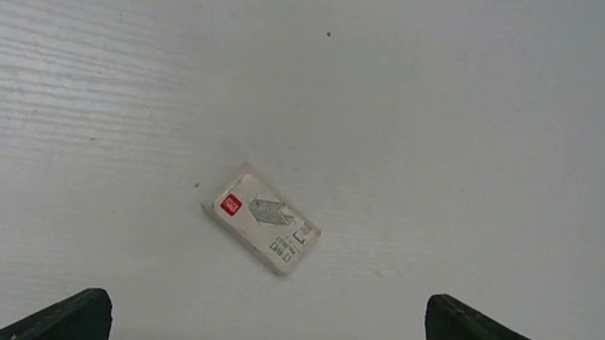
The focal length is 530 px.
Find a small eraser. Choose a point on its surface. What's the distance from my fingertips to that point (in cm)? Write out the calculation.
Where the fingertips would meet: at (264, 302), depth ≈ 14.9 cm
Small eraser: at (249, 206), depth ≈ 25.8 cm
Ahead = object depth − fingertip depth = 25.8 − 14.9 = 10.9 cm
Right of the fingertips ≈ -1.1 cm
Down from the fingertips ≈ -3.4 cm
Total distance = √(ahead² + right² + down²) = √(10.9² + (-1.1)² + (-3.4)²) = 11.5 cm
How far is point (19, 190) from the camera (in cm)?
23.6
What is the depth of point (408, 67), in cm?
30.3
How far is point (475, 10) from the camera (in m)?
0.317
